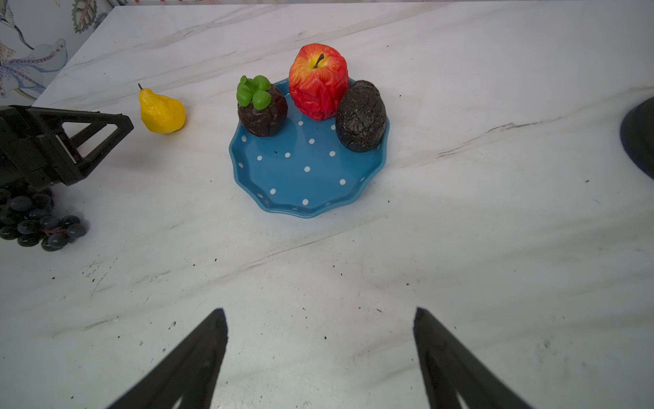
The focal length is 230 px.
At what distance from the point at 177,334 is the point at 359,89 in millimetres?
308

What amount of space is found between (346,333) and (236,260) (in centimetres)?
13.8

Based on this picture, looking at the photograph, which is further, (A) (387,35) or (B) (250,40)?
(B) (250,40)

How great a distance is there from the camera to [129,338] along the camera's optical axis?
0.249m

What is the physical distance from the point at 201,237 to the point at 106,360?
0.148 metres

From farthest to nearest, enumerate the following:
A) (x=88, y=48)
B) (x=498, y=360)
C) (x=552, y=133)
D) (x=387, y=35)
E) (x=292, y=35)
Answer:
(x=88, y=48) → (x=292, y=35) → (x=387, y=35) → (x=552, y=133) → (x=498, y=360)

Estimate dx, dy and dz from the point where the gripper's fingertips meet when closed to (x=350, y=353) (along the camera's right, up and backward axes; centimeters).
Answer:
(2.8, -8.5, -11.5)

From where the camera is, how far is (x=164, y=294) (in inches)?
10.24

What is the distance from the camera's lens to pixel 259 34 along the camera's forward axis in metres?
0.406

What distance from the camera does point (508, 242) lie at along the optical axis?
22.3 centimetres

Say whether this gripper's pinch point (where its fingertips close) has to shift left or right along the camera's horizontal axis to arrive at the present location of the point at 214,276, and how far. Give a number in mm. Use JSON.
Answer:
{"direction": "left", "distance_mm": 119}

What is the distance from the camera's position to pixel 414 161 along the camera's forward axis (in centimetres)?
27.0

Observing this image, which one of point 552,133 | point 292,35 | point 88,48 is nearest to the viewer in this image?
point 552,133

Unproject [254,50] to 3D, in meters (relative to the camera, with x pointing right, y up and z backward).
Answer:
(-0.111, 0.232, -0.392)

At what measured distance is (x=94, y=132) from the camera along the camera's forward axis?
1.002 feet

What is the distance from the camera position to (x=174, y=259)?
10.79 inches

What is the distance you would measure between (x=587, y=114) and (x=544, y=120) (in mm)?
43

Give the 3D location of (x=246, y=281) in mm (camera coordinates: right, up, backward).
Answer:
(-80, -87, -251)

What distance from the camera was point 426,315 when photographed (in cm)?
8.8

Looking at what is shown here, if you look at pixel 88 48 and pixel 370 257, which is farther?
pixel 88 48

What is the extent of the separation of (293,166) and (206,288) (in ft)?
0.535

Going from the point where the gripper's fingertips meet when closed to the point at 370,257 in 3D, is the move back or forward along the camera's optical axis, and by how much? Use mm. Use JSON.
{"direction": "forward", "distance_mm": 143}

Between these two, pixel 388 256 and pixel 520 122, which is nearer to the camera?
pixel 388 256

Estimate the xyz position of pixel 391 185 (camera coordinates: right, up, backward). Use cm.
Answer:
(8.3, 1.1, -26.4)

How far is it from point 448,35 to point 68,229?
1.895 feet

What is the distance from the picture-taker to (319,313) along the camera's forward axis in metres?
0.227

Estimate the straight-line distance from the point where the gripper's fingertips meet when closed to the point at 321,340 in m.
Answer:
0.145
